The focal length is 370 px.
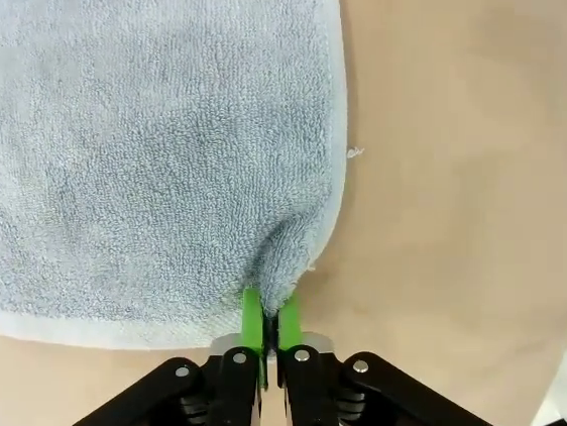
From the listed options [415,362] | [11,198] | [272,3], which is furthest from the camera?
[415,362]

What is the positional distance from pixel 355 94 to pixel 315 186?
39mm

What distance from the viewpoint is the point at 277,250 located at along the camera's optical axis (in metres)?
0.150

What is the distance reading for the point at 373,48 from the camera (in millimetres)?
129

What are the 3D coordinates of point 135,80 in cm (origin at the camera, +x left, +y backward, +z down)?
(5.8, -13.1, -5.3)

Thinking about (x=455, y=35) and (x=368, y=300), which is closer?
(x=455, y=35)

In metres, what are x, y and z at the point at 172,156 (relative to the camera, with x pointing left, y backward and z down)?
(0.045, -0.141, -0.023)

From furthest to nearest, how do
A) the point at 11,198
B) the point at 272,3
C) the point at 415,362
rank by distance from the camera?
the point at 415,362 > the point at 11,198 > the point at 272,3

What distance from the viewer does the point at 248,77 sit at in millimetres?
132

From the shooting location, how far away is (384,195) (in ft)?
0.485

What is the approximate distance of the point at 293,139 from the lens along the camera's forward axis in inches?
5.46

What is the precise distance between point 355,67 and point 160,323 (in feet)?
0.473

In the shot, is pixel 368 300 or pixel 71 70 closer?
pixel 71 70

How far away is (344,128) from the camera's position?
137 mm

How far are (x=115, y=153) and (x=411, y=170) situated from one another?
0.123m

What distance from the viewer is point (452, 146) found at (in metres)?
0.141

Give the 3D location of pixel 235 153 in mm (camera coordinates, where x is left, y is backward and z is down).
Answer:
(19, -141, -23)

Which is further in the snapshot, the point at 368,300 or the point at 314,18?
the point at 368,300

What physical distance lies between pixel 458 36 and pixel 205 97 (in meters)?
0.106

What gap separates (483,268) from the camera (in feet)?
0.524

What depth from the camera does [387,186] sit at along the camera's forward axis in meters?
0.147

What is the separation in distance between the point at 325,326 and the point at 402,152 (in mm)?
87

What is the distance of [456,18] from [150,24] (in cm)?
12.3
